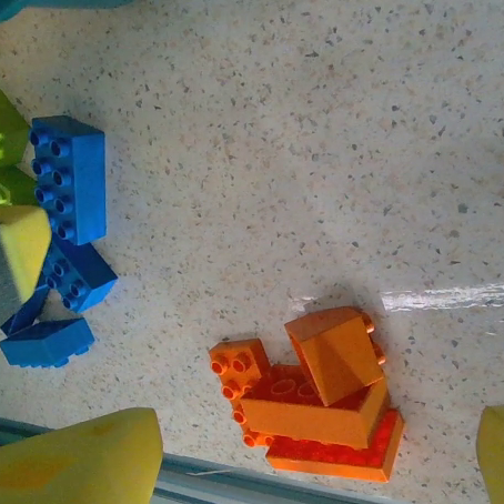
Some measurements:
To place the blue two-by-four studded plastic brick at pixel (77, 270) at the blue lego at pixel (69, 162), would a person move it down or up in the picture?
up
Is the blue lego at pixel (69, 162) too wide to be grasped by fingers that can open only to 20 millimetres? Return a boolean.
true
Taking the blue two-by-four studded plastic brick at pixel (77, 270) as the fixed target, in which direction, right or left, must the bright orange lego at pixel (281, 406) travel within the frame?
left
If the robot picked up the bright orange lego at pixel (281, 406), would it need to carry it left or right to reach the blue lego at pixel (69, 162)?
left
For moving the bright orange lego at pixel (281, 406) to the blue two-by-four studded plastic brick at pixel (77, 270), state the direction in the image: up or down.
up
